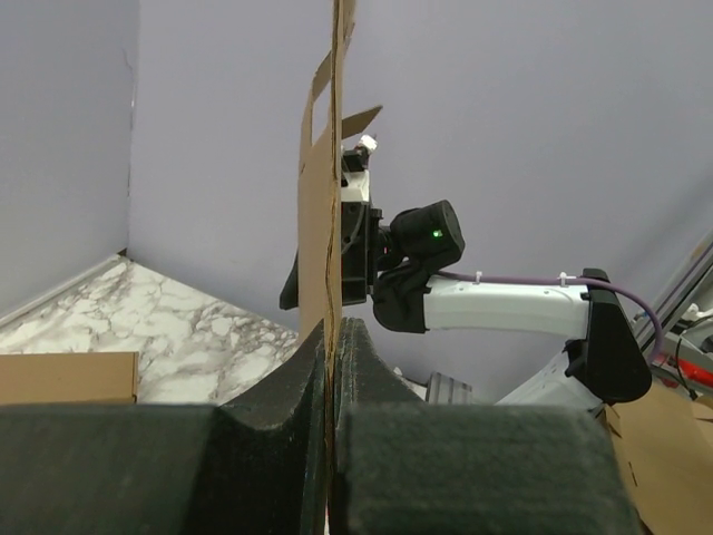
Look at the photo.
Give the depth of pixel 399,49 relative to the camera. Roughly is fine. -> Around 67 cm.
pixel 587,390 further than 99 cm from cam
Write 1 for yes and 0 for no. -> 0
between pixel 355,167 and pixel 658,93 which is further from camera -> Pixel 658,93.
